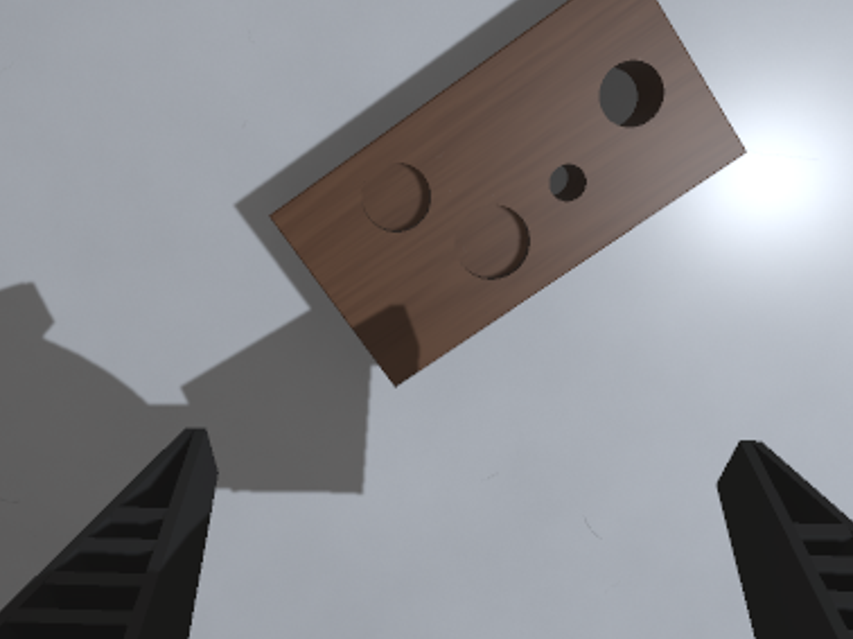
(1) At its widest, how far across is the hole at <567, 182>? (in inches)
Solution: 0.4
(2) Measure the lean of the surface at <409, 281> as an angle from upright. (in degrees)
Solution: 90
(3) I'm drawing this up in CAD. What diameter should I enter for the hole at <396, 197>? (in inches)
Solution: 0.7
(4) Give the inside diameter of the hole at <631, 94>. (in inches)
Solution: 0.6
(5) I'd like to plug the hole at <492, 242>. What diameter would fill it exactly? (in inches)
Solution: 0.7
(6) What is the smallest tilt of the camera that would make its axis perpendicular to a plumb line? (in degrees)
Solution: 76
